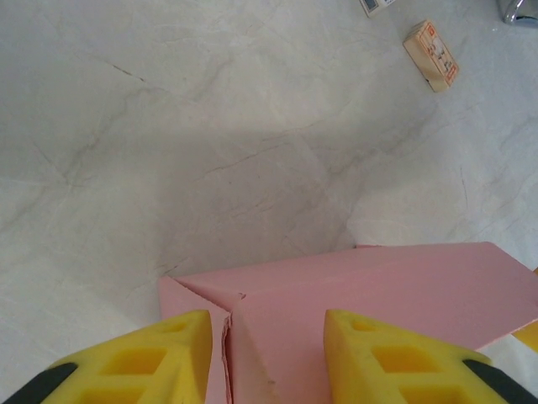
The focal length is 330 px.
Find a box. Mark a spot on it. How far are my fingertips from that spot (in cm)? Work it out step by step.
Where the fingertips would meet: at (267, 328), depth ≈ 9.3 cm
Box: at (424, 45), depth ≈ 29.0 cm
Forward = object depth − fingertip depth = 29.0 − 9.3 = 19.7 cm
Right of the fingertips ≈ 14.2 cm
Down from the fingertips ≈ -17.4 cm
Distance = √(forward² + right² + down²) = √(19.7² + 14.2² + (-17.4)²) = 29.9 cm
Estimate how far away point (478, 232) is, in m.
0.344
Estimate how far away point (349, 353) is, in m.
0.068
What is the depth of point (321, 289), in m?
0.117
